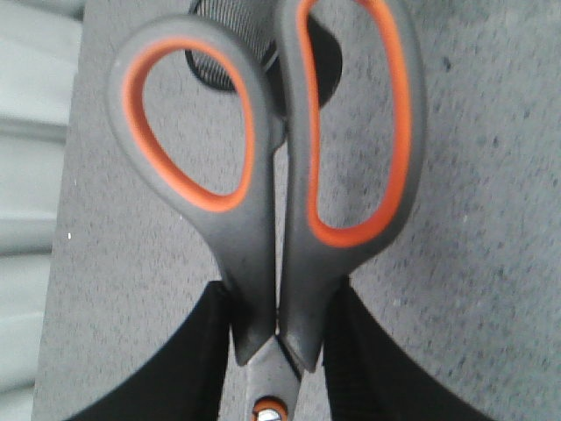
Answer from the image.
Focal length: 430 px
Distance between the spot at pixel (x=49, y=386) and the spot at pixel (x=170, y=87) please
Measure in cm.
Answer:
36.5 centimeters
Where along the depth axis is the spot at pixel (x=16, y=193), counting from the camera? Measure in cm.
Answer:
47.7 centimeters
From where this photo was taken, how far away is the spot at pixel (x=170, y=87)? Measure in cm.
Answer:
44.8 centimeters
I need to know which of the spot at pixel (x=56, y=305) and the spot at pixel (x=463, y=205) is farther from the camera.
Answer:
The spot at pixel (x=56, y=305)
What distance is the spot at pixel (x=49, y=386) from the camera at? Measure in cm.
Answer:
49.7 centimeters
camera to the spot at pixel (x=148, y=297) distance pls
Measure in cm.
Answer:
43.6 centimeters
